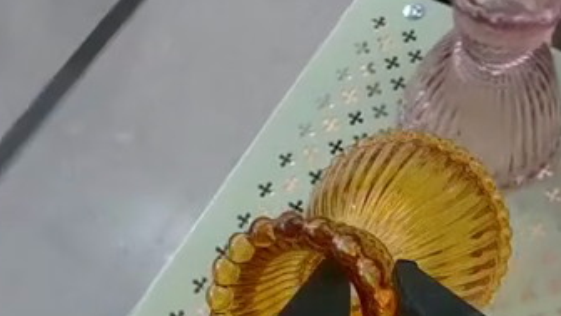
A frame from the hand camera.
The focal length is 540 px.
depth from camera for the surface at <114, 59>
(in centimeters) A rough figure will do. 153 centimeters.
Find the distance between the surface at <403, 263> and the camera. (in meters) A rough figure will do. The depth is 0.10 meters.
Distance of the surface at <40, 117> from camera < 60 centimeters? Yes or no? No
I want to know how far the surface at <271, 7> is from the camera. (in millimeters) The camera is 1481 millimeters from the surface at <271, 7>.
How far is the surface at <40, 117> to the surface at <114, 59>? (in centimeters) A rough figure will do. It's about 25 centimeters.
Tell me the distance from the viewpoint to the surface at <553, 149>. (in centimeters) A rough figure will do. The surface at <553, 149> sits about 22 centimeters away.
